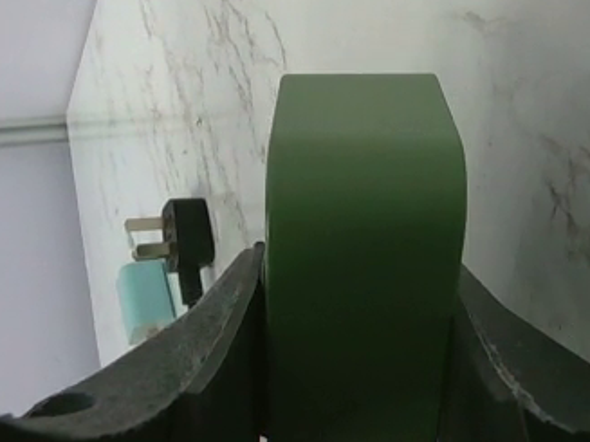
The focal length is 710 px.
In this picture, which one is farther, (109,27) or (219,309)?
(109,27)

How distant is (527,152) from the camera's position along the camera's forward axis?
0.139m

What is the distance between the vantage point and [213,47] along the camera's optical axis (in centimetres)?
32.0

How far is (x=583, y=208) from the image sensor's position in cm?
12.7

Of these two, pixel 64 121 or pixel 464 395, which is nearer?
pixel 464 395

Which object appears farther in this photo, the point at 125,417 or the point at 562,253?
the point at 562,253

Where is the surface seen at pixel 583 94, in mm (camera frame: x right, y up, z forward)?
(52, 23, 122)

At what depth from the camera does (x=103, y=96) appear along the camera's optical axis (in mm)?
623

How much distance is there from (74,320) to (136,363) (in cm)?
87.7

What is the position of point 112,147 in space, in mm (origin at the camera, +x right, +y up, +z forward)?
(-151, 63, 603)

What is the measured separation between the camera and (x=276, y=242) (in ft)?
0.341

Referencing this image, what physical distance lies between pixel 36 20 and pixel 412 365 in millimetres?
604

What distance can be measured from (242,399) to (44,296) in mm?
867

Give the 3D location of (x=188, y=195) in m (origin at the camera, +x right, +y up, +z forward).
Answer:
(-0.057, 0.014, 0.394)

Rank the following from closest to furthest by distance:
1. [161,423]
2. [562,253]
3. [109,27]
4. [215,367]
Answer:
[161,423] → [215,367] → [562,253] → [109,27]

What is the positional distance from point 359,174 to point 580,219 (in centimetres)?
5.3

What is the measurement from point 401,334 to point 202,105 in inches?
10.07

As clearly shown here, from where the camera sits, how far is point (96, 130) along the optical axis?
0.680m

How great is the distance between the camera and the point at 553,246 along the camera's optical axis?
0.136 metres

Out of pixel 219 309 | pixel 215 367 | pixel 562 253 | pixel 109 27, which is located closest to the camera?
pixel 215 367

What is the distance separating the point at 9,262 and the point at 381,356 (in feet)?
2.871

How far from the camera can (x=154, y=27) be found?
41.8 cm

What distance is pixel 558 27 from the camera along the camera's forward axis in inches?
4.94
